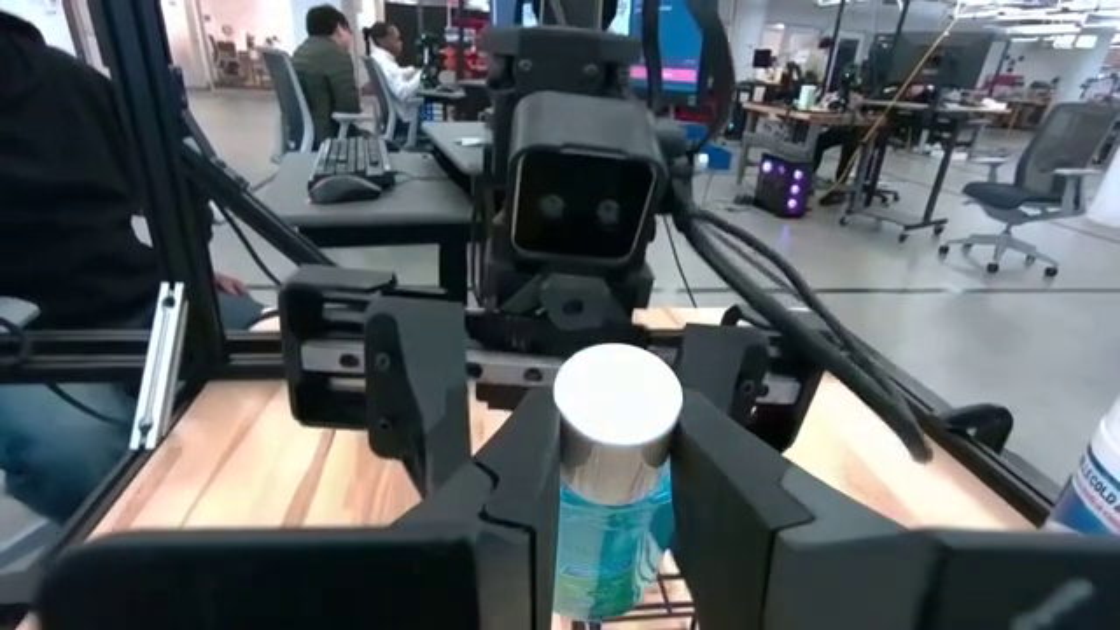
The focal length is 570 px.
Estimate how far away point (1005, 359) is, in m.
2.68
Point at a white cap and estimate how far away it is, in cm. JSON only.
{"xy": [616, 387], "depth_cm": 10.2}
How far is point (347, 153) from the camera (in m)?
1.22
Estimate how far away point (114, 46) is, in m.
0.45
